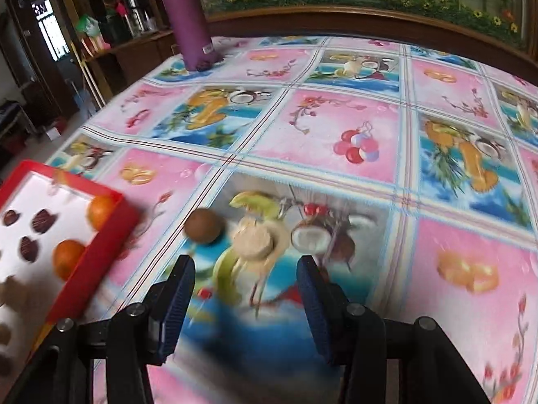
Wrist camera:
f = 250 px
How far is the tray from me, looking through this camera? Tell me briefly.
Measured from the camera, the tray is 16.3 centimetres away.

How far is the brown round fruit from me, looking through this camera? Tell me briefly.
Measured from the camera, the brown round fruit is 15.0 centimetres away.

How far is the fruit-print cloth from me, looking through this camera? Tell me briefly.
Measured from the camera, the fruit-print cloth is 22.0 centimetres away.

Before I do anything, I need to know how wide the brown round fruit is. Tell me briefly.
A gripper closing on the brown round fruit needs an opening of about 2.4 centimetres.

